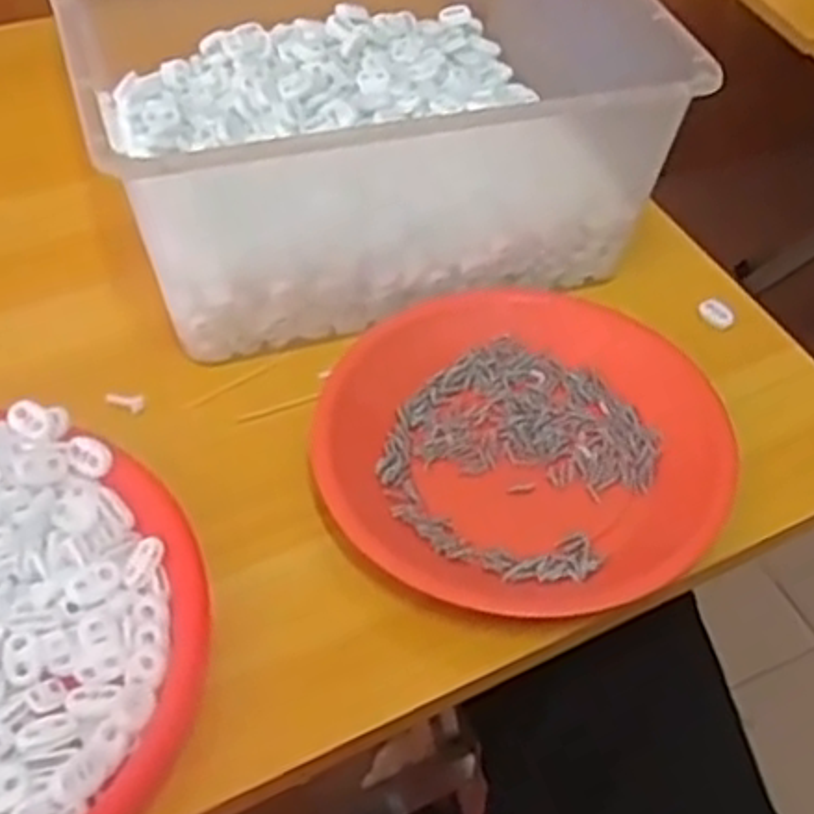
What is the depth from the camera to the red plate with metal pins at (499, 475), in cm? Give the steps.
Edge pixels: (310, 453), (739, 453)
True size parallel to the image plane ≈ 20.9 cm
Apparent size = 739 - 310 = 429 px
Focal length ≈ 1110 px
Depth = focal length * true size / apparent size = 1110 * 20.9 / 429 = 54.1 cm
